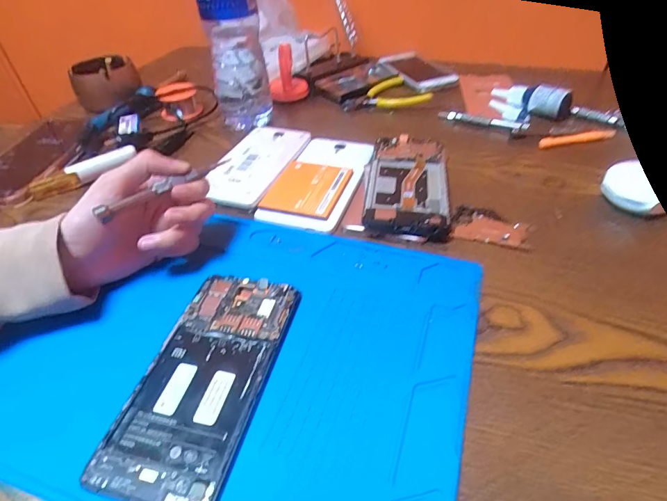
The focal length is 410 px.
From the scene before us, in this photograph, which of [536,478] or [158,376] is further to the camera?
[158,376]

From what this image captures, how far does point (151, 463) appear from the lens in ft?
0.689

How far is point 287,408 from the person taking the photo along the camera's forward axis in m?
0.231

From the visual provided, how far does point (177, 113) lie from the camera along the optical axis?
0.532 m

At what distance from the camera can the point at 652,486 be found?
0.197 m

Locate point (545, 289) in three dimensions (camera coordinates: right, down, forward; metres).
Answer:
(0.150, 0.027, 0.289)

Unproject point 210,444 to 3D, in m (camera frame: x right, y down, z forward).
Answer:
(-0.065, 0.103, 0.217)

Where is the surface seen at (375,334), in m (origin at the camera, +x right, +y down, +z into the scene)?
(0.028, 0.055, 0.268)

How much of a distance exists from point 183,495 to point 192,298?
127 millimetres

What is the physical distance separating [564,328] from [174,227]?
0.274m

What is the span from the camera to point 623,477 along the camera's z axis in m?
0.201

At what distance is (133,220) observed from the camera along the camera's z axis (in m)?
0.282

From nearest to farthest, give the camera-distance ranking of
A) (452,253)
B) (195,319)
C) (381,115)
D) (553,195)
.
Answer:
(195,319) → (452,253) → (553,195) → (381,115)

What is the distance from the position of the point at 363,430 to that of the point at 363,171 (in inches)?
9.85

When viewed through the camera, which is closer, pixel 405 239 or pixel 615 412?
pixel 615 412

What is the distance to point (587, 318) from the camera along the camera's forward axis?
0.271 m

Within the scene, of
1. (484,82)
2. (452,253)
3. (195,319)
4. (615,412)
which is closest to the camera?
(615,412)

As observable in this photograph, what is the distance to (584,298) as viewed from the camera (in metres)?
0.284

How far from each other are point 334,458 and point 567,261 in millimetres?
226

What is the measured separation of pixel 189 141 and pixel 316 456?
15.79 inches

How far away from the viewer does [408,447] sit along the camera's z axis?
0.700ft

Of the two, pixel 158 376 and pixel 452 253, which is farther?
pixel 452 253

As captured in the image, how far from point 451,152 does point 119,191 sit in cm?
31.6
